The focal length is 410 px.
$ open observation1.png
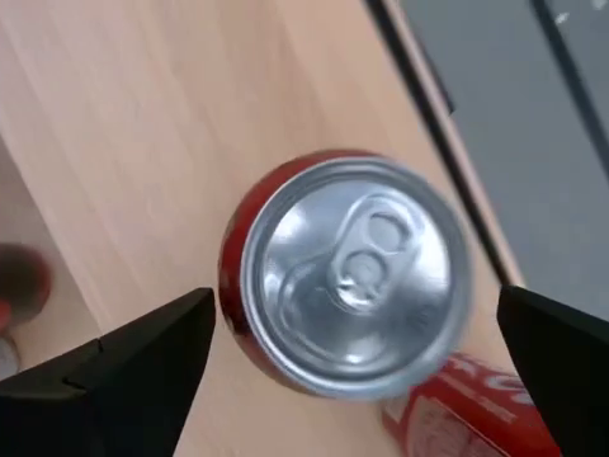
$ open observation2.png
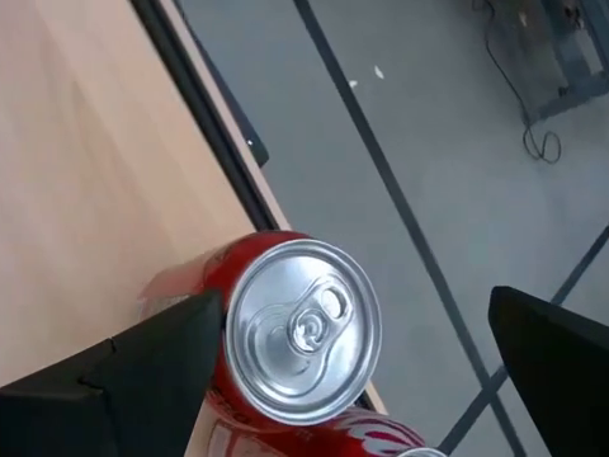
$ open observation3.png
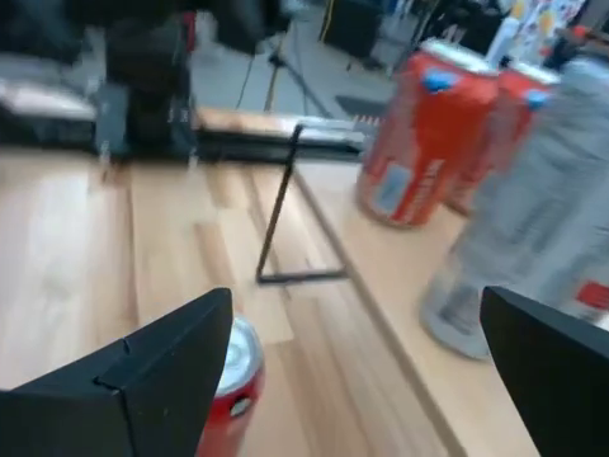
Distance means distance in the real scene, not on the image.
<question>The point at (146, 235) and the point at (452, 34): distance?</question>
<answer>471.6 cm.</answer>
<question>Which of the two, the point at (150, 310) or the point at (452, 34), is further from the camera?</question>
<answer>The point at (452, 34).</answer>
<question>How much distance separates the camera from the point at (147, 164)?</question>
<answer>54.7 cm.</answer>
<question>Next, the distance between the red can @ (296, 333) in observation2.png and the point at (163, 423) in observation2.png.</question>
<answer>5.3 cm.</answer>
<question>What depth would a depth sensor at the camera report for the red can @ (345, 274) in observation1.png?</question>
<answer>10.4 cm.</answer>
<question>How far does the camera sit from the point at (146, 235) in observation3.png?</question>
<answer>44.5 cm.</answer>
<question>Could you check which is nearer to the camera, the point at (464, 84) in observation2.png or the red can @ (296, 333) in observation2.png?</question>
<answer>The red can @ (296, 333) in observation2.png.</answer>
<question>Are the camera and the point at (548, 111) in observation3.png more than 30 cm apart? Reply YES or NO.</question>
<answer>NO.</answer>
